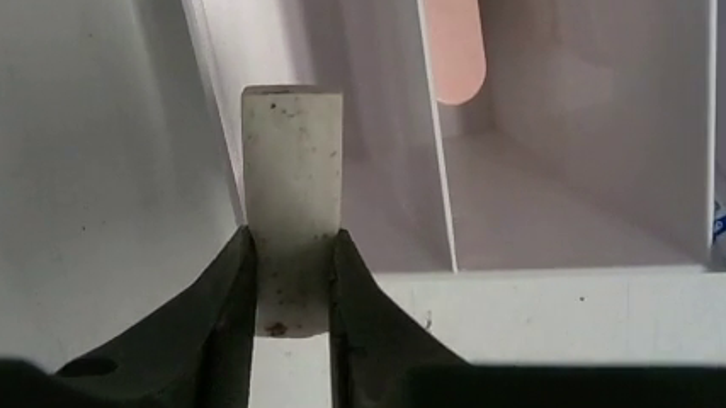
What's the spacing between the jaw tips and the grey eraser at pixel (289, 170)? -> 2.1 cm
Is the bin at pixel (577, 145) less than 4 cm from the gripper's fingertips? -> No
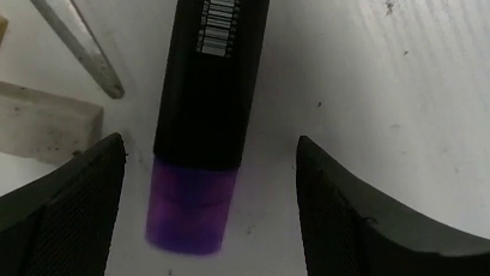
What's the spacing between the jaw tips and the purple marker at pixel (210, 70)? -> 3.1 cm
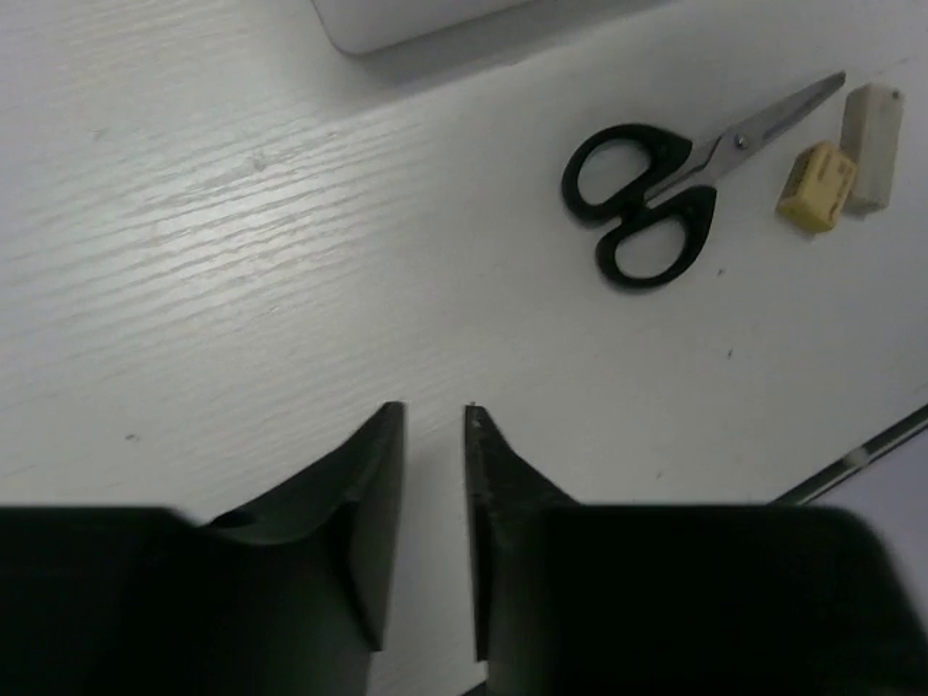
What's the spacing between the jaw tips and the erasers? -> 20.2 cm
